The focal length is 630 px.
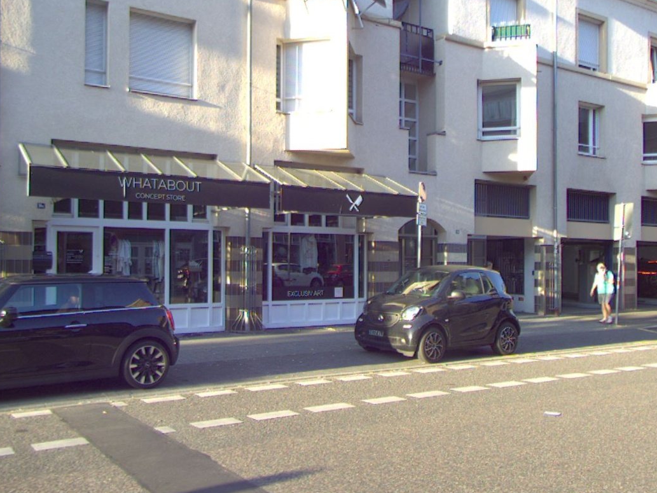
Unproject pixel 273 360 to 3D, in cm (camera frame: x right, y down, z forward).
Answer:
(-89, 176, 1001)

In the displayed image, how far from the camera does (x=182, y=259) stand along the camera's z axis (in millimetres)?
13978

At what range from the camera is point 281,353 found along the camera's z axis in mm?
10651

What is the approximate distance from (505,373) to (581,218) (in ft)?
52.4

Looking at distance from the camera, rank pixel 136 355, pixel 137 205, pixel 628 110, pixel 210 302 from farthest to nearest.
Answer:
pixel 628 110 → pixel 210 302 → pixel 137 205 → pixel 136 355

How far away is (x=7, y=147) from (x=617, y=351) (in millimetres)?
11559

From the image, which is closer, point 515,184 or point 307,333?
point 307,333

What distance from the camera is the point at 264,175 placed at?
14204mm

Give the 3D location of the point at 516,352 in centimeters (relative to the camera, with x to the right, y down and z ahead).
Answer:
(333, 183, 1146)

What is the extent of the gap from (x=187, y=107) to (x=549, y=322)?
10.3 m

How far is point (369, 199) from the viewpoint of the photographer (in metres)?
14.1

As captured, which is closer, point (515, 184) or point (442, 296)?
point (442, 296)

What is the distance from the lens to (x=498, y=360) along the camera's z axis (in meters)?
10.3

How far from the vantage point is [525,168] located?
18.4 meters

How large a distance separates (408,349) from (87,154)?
705cm

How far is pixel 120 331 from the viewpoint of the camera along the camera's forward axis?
304 inches

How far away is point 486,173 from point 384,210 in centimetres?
518

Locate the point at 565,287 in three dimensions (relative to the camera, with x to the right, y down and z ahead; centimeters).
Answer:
(1032, 172, 2839)

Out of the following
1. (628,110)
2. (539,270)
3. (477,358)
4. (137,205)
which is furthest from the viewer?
(628,110)

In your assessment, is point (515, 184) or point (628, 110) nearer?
point (515, 184)

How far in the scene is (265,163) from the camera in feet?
46.5

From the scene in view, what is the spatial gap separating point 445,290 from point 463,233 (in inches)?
366

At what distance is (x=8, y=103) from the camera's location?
11101 mm
